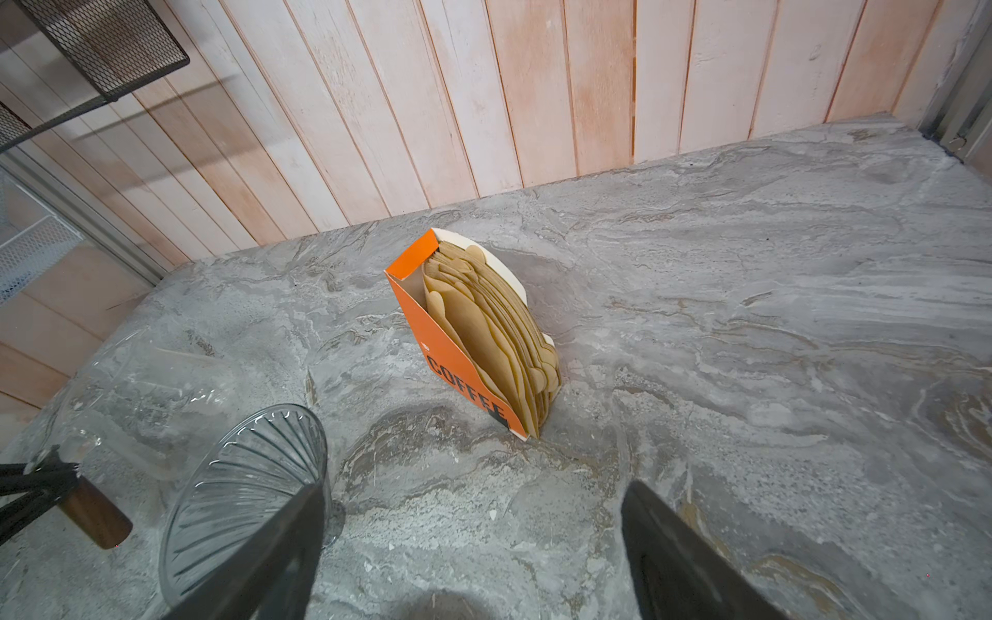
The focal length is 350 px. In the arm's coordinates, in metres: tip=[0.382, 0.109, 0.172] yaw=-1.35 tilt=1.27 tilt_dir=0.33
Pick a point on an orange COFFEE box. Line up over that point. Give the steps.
Orange COFFEE box: at (419, 310)
Spot straight below the gripper: (558, 591)
Error right in the image ≈ -0.056 m
Error up in the image ≈ 0.135 m
Image right, in the arm's axes = (cos(yaw), sin(yaw)) = (cos(-1.35), sin(-1.35)) = (0.219, -0.976)
Image up, in the arm's axes = (-sin(yaw), cos(yaw)) = (0.976, 0.219)
Move = error right × image right + error up × image up = -0.056 × (0.219, -0.976) + 0.135 × (0.976, 0.219) = (0.119, 0.084) m
Target = tip + move = (0.382, 0.109) + (0.119, 0.084) = (0.501, 0.193) m
Length of the move = √(0.119² + 0.084²) = 0.146 m
Lined up before moving (within 0.02 m)? 0.146 ≥ 0.02, so no
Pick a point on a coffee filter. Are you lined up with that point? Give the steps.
Coffee filter: at (483, 321)
Spot straight below the gripper: (558, 591)
Error right in the image ≈ -0.016 m
Error up in the image ≈ 0.131 m
Image right, in the arm's axes = (cos(yaw), sin(yaw)) = (cos(-1.35), sin(-1.35)) = (0.219, -0.976)
Image up, in the arm's axes = (-sin(yaw), cos(yaw)) = (0.976, 0.219)
Move = error right × image right + error up × image up = -0.016 × (0.219, -0.976) + 0.131 × (0.976, 0.219) = (0.124, 0.044) m
Target = tip + move = (0.382, 0.109) + (0.124, 0.044) = (0.506, 0.153) m
Length of the move = √(0.124² + 0.044²) = 0.132 m
Lined up (within 0.02 m)? 0.132 ≥ 0.02, so no
